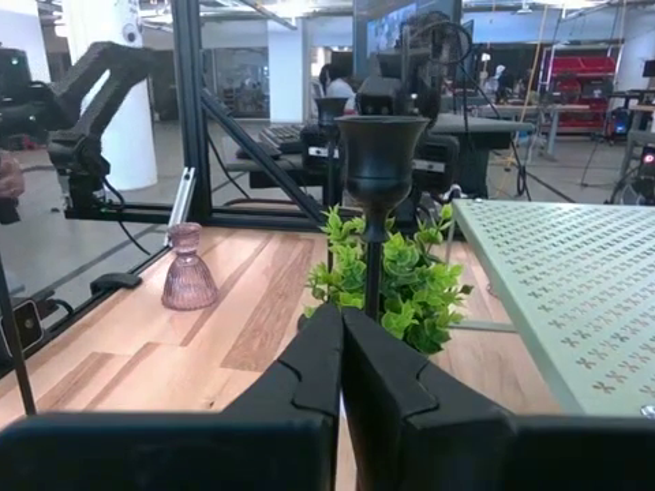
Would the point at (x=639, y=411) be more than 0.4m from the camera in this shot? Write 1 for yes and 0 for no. 0
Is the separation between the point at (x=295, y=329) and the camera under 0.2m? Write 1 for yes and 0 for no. 0
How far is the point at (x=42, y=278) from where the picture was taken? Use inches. around 93.8in
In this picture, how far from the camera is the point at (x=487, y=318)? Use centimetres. around 48.4cm
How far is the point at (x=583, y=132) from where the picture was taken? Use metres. around 4.126m
